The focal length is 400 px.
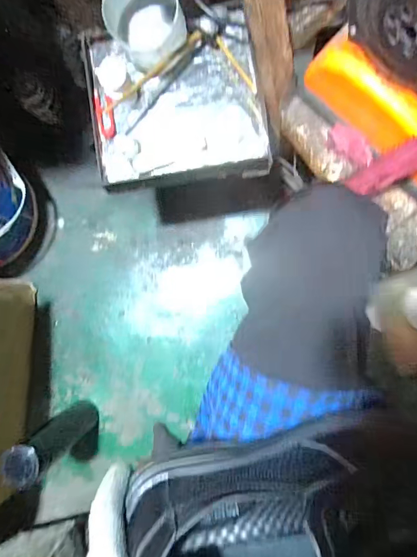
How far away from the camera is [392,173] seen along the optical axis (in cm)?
44.6

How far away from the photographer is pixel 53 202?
0.816 meters

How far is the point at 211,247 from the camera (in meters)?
0.789

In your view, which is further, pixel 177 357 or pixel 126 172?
pixel 177 357

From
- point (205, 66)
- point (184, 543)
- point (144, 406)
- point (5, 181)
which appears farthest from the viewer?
point (144, 406)

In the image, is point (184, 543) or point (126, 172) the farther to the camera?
point (126, 172)

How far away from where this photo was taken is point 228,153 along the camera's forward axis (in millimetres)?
518

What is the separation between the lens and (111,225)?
804 mm

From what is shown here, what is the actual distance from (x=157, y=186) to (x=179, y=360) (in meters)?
0.344

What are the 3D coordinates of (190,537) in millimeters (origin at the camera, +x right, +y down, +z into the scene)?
(-14, 203, 307)

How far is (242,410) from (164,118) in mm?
395

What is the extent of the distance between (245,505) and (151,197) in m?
0.601

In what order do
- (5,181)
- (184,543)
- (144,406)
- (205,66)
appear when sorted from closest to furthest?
(184,543) → (205,66) → (5,181) → (144,406)

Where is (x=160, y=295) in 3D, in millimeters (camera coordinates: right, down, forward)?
(-96, 33, 792)

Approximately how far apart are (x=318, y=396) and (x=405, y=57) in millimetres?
301

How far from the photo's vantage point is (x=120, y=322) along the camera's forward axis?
79.1cm

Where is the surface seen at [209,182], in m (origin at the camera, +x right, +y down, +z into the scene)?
(0.001, -0.182, 0.764)

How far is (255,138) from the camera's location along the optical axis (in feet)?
1.683

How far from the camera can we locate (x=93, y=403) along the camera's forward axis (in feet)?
2.579

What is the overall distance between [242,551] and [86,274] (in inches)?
24.19

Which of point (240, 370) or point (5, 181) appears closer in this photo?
point (240, 370)

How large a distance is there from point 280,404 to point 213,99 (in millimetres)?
408

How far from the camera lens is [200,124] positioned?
0.535 meters
